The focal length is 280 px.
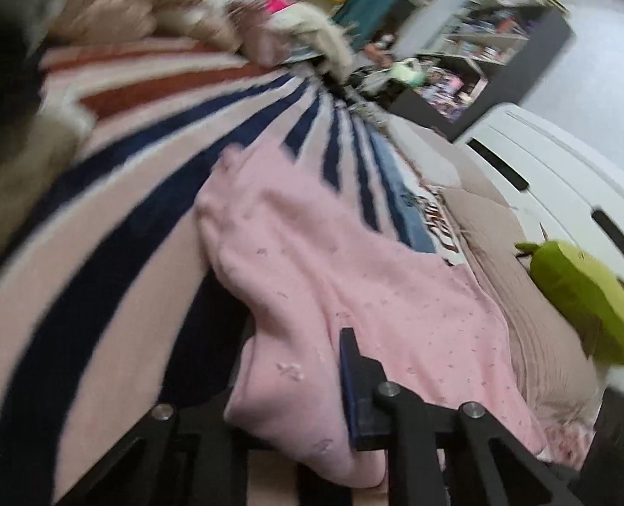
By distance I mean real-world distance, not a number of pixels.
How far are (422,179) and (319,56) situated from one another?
1.263 metres

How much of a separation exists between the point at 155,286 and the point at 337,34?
1.897 m

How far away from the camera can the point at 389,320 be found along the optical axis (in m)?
0.207

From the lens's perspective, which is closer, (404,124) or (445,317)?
(445,317)

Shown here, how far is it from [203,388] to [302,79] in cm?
128.1

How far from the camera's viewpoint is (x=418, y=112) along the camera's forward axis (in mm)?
1281

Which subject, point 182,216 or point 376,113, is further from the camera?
point 376,113

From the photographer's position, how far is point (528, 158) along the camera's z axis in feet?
2.851

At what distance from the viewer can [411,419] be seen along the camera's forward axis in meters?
0.064

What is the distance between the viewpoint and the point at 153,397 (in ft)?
0.316

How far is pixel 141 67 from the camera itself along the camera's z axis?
328 mm

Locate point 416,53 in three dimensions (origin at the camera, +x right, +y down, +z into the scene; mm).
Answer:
(1076, -2110, 2238)

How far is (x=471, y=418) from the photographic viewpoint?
6.2 cm

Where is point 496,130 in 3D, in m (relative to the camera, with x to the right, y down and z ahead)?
(0.925, -0.630, 1.092)

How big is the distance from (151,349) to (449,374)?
0.700 ft

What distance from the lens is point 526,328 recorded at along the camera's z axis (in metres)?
0.335

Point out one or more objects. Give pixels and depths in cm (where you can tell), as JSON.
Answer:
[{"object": "green plush toy", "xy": [585, 301]}, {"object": "striped bedspread", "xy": [104, 238], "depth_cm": 13.2}, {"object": "headboard", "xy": [593, 193]}]

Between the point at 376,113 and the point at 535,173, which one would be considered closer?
the point at 535,173
